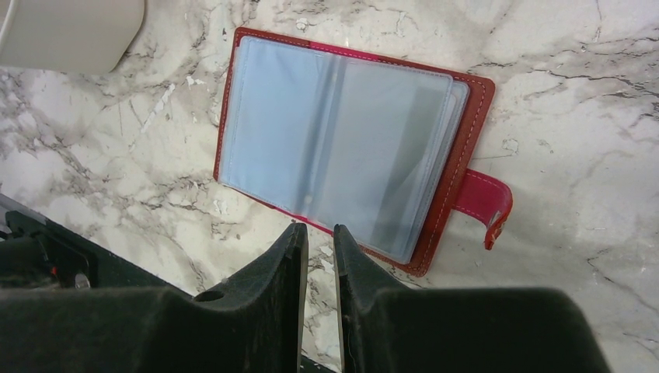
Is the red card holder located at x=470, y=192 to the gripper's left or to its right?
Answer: right
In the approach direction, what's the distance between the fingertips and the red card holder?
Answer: 2.1 centimetres
